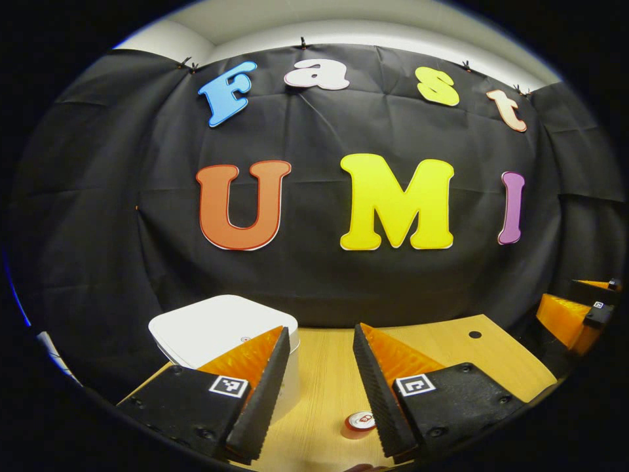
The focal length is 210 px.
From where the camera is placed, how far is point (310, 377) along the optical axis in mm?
407

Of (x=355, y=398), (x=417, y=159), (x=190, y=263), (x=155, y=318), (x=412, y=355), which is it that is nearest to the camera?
(x=412, y=355)

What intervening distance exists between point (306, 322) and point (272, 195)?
17.60 inches

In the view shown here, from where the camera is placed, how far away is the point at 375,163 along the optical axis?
1.637 feet

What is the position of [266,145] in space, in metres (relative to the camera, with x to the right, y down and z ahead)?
(-0.143, -0.301, 0.550)

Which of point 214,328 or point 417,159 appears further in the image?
point 417,159

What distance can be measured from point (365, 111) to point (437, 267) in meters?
0.557

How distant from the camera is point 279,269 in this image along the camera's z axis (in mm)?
556

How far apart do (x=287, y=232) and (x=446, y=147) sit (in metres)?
0.552

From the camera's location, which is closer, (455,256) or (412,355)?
(412,355)

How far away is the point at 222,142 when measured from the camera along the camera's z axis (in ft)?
1.827

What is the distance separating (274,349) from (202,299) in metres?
0.639

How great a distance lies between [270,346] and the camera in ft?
0.350

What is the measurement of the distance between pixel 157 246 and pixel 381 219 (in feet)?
2.345

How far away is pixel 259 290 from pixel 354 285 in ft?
0.883

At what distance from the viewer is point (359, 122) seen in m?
0.505

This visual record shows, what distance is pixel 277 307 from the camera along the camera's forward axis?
58.7cm

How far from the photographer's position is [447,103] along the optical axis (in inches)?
18.77

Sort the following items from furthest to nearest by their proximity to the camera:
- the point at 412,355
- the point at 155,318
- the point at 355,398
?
the point at 355,398, the point at 155,318, the point at 412,355

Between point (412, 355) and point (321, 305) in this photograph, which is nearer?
point (412, 355)

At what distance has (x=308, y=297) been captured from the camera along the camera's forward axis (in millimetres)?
565

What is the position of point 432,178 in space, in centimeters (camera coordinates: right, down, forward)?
(31.8, -18.1, 48.9)

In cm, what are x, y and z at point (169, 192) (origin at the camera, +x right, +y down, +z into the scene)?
(-48.0, -16.5, 55.7)
